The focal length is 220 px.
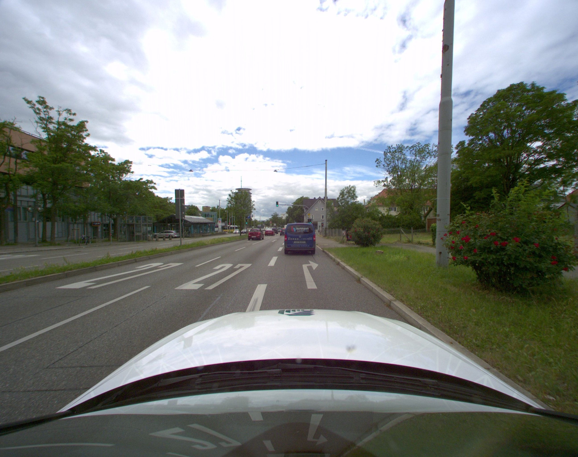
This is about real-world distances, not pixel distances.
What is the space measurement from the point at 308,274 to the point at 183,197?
11.9 meters

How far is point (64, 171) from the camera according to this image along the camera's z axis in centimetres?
2021

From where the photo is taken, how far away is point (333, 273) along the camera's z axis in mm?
7383

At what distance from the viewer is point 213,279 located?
6463 millimetres

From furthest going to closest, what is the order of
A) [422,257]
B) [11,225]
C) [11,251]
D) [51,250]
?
[11,225] → [51,250] → [11,251] → [422,257]

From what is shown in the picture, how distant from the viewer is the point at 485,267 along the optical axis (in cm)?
429

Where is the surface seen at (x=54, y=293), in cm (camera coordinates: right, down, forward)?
(-559, 152, 506)

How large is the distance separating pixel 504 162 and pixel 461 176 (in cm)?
371

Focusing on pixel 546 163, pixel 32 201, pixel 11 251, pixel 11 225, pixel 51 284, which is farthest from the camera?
pixel 32 201

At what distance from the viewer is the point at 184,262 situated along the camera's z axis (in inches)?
390

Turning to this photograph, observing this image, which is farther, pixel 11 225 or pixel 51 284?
pixel 11 225

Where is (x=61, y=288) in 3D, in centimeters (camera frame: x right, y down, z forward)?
(-579, 152, 541)

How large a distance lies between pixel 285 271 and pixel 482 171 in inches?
1048

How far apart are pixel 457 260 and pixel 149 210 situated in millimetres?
50345

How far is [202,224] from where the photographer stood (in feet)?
180

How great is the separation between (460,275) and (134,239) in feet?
113

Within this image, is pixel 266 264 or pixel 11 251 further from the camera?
pixel 11 251

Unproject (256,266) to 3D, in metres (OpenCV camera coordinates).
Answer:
(-1.47, 1.58, 8.77)

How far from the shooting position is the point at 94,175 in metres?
26.7

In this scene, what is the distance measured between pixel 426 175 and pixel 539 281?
129 ft

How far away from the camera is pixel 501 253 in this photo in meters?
4.13

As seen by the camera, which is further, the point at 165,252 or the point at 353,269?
the point at 165,252

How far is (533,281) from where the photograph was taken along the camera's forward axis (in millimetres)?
4113
